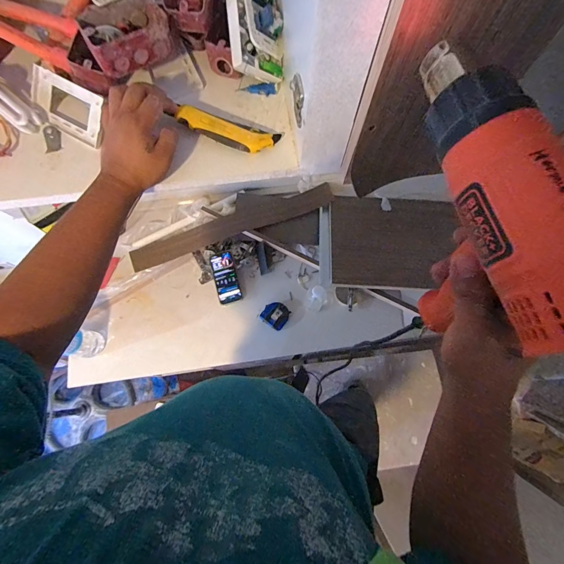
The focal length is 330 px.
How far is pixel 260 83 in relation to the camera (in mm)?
501

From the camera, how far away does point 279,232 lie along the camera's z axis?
1.091 meters

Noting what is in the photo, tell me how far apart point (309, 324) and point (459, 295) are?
79.5cm

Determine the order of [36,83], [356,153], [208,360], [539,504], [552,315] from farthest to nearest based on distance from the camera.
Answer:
[539,504] > [208,360] > [36,83] > [356,153] > [552,315]

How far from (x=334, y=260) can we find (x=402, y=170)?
57.8 centimetres

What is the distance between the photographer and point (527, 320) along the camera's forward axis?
187 millimetres

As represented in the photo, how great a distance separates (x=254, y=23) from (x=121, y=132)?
23.5 centimetres

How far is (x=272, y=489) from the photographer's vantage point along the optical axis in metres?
0.252

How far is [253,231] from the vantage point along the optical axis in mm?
1081

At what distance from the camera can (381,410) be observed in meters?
1.340

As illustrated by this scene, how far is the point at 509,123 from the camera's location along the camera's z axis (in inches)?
7.55

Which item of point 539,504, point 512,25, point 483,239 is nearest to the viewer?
point 483,239

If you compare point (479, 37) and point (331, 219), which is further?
point (331, 219)

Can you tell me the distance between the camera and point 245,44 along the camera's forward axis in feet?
1.482

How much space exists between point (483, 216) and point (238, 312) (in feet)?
2.891

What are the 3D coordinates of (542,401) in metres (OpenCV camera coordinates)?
(1.329, 0.612, 1.663)

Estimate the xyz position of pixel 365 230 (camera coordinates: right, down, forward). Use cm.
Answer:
(27.1, -16.8, 106.0)

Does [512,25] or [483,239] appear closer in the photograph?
[483,239]

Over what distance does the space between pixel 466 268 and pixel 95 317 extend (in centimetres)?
105.8

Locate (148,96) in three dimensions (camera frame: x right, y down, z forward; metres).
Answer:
(-0.168, -0.233, 0.409)

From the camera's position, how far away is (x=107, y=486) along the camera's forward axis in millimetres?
221

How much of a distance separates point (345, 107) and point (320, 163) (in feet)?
0.311

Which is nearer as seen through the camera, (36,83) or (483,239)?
(483,239)
